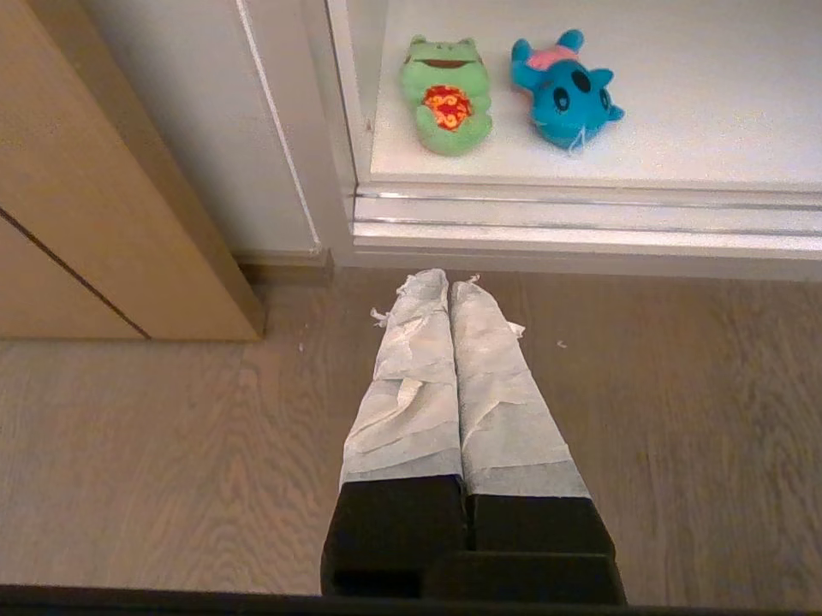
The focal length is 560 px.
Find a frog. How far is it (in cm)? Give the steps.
Location: (444, 75)
Edges: (442, 41), (450, 155)
Apparent size = sqrt((450 - 442)^2 + (155 - 41)^2) = 114 px
Actual size: about 16.4 cm
Distance from the camera = focal length * actual size / apparent size = 560 * 16.4 / 114 = 80.6 cm
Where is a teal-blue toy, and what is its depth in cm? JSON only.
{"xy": [574, 109], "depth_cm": 71.7}
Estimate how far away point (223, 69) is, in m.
0.474
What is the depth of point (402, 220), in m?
0.760
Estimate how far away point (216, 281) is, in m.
0.589
